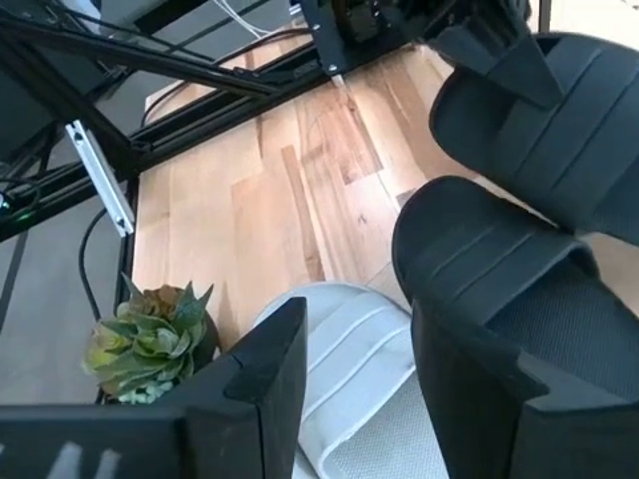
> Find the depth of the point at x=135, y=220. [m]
Roughly 0.563 meters.
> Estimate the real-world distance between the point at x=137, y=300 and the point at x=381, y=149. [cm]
Roughly 28.3 centimeters.
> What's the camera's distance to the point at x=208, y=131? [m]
0.586 meters or so.
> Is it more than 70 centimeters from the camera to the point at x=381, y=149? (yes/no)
No.
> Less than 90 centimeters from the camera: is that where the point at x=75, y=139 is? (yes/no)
Yes.
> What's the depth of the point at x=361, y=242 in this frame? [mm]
About 408 millimeters.
